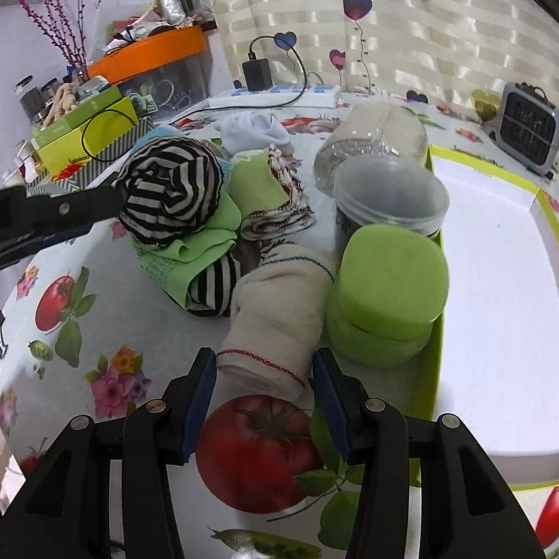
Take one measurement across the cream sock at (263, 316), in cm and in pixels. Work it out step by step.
True size ≈ 4.5 cm
Opposite edges: (231, 310), (322, 329)
Size in pixels = sqrt((322 - 231)^2 + (329 - 310)^2) = 93 px
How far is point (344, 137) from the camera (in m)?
0.167
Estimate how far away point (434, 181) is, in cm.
12.4
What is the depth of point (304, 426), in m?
0.122
